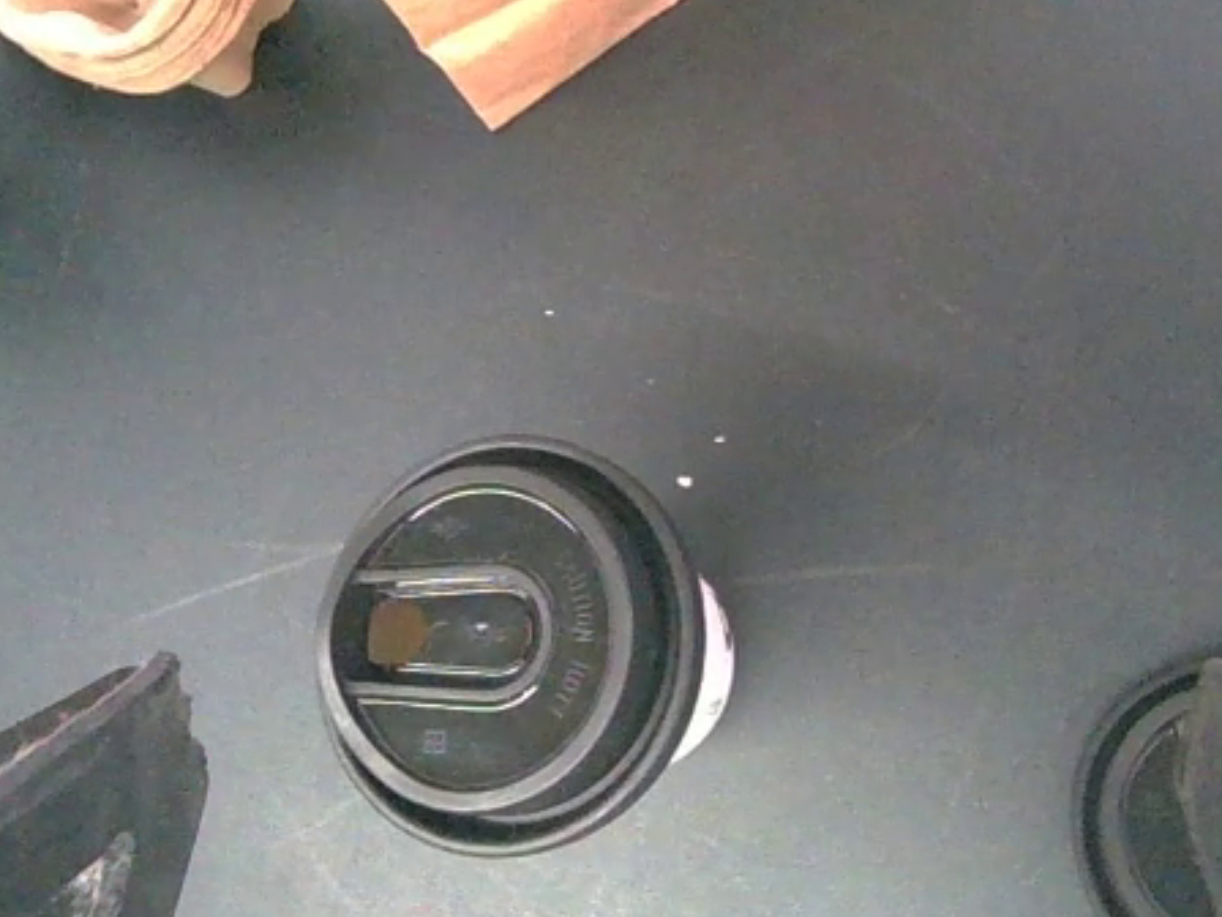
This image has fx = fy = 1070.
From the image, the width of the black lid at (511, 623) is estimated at 79 mm.
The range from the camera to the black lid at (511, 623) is 223 mm.
